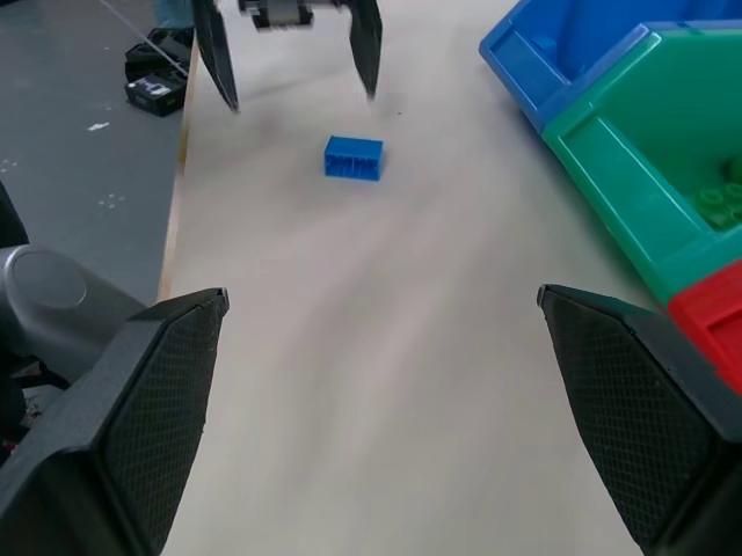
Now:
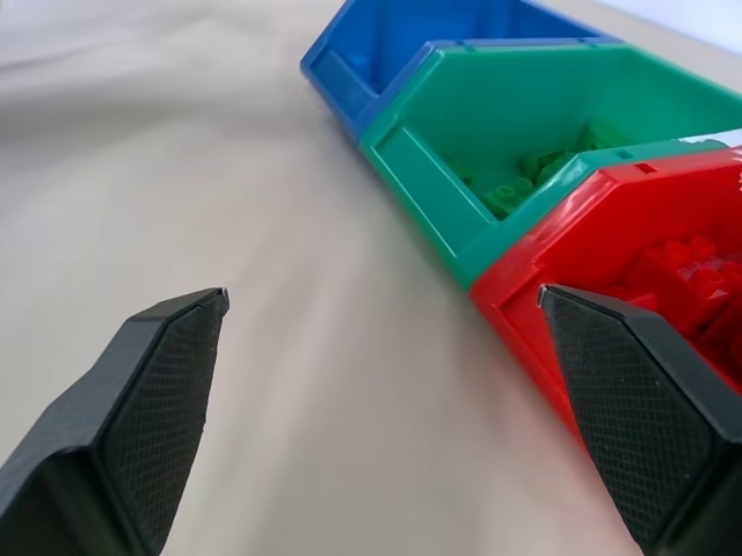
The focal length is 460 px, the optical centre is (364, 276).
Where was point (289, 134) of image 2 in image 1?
[460, 119]
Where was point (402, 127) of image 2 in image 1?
[597, 118]
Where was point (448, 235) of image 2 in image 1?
[644, 241]
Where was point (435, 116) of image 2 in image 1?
[636, 107]
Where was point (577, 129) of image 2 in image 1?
out of view
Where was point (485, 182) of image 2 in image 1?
[680, 183]
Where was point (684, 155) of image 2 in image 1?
out of view
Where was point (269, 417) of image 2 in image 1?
[439, 400]
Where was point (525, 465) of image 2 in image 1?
hidden
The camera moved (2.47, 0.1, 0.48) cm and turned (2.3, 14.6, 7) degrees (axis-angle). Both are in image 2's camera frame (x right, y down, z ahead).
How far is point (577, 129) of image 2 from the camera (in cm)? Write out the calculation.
Same point in image 1: out of view, so can't triangulate
Depth ≈ 29.6 cm
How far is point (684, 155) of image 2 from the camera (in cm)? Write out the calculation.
Same point in image 1: out of view, so can't triangulate
Depth ≈ 17.7 cm
